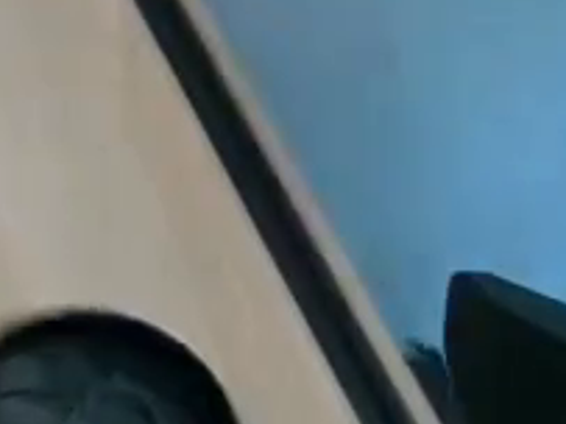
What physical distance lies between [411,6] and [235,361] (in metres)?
1.191

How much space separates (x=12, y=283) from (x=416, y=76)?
3.688 feet

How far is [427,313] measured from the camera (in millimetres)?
1209

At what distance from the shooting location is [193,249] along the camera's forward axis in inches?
13.49

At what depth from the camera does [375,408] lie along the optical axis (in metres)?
0.342

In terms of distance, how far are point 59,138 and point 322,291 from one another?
11.6 cm

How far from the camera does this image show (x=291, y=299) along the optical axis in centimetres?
34.5

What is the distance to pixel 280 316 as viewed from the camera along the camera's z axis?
34.1 cm

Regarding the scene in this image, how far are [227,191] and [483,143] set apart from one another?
1.043m

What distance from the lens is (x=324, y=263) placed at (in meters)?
0.361

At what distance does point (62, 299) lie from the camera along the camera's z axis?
319mm

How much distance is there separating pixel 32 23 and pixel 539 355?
1.038 feet

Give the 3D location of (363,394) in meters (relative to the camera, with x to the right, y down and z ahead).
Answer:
(0.026, 0.065, 0.343)

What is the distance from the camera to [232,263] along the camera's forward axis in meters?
0.345

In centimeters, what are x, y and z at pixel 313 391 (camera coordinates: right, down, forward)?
(0.9, 6.3, 33.1)

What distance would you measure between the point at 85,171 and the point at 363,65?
1058 millimetres

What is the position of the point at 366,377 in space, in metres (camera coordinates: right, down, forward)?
(0.028, 0.060, 0.347)

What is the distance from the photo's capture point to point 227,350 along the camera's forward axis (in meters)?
0.329
